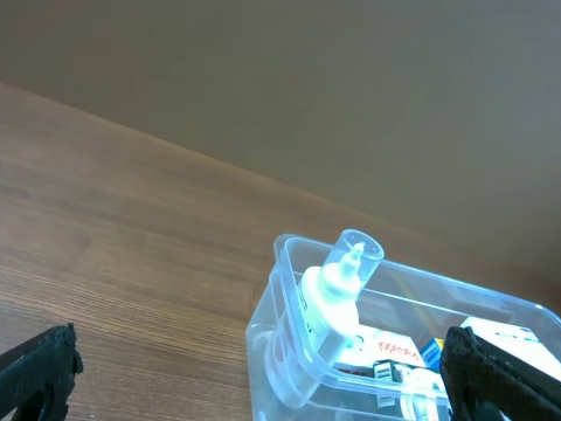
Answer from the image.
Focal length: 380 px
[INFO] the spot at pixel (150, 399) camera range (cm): 24
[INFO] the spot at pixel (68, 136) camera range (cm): 47
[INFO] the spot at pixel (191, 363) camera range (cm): 28
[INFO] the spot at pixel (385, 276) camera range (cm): 35
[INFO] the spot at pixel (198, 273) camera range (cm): 37
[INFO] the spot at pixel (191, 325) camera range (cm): 31
